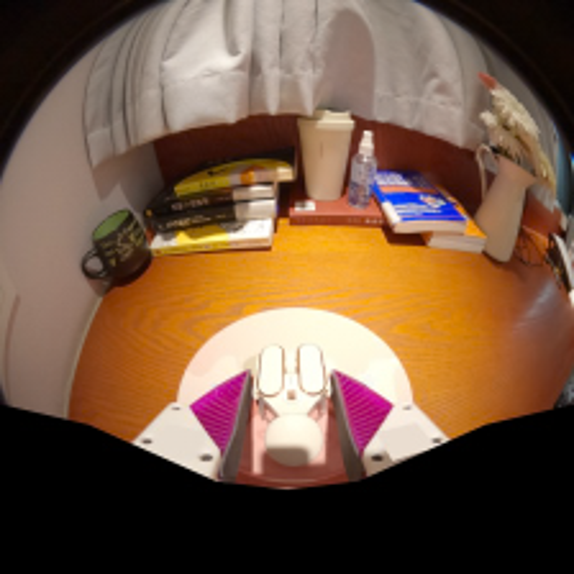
Q: Say the depth of the spot at <411, 275>.
Options: 28.3 centimeters | 60.3 centimeters
A: 28.3 centimeters
Q: the spot at <185, 234> further than 46 centimeters from cam
Options: Yes | No
A: No
Q: How far is the spot at <224, 221> from where the picture was taken?
Options: 20.0 centimeters | 11.9 centimeters | 33.5 centimeters
A: 33.5 centimeters
Q: Say the depth of the spot at <301, 280>.
Options: 20.5 centimeters | 28.8 centimeters
A: 28.8 centimeters
Q: What's the distance to the spot at <106, 249> from the camera position?
Options: 24.5 centimeters | 40.6 centimeters | 14.8 centimeters | 67.1 centimeters
A: 24.5 centimeters
Q: Which is farther away in this picture, the spot at <303, 185> or the spot at <436, 313>?
Options: the spot at <303, 185> | the spot at <436, 313>
A: the spot at <303, 185>
